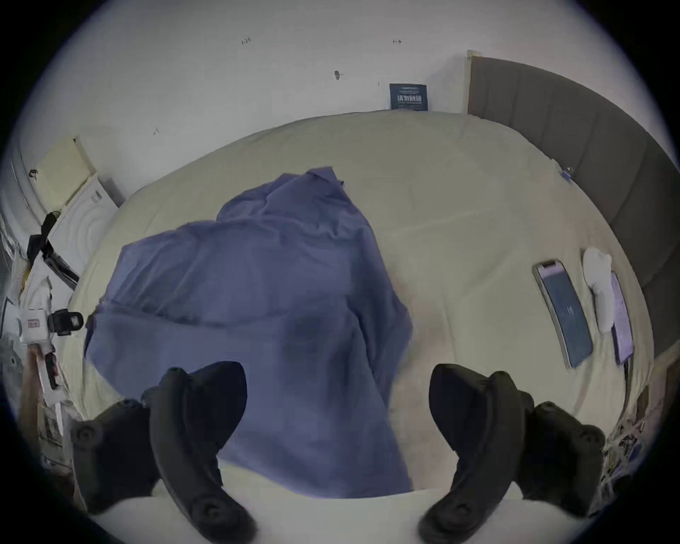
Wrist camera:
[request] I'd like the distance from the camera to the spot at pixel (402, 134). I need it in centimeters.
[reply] In this image, the depth of the spot at pixel (402, 134) is roughly 42.2 cm.
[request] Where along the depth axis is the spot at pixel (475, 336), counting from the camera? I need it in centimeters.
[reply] The distance from the camera to the spot at pixel (475, 336) is 15.8 cm.
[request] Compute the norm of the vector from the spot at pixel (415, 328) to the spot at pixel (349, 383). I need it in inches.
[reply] The segment joining the spot at pixel (415, 328) and the spot at pixel (349, 383) has a length of 3.0 in.
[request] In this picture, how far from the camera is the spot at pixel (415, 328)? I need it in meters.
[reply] The spot at pixel (415, 328) is at a depth of 0.173 m.
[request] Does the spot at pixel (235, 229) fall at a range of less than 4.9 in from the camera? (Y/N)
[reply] N.
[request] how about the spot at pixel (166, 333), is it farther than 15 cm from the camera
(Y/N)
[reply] Y.
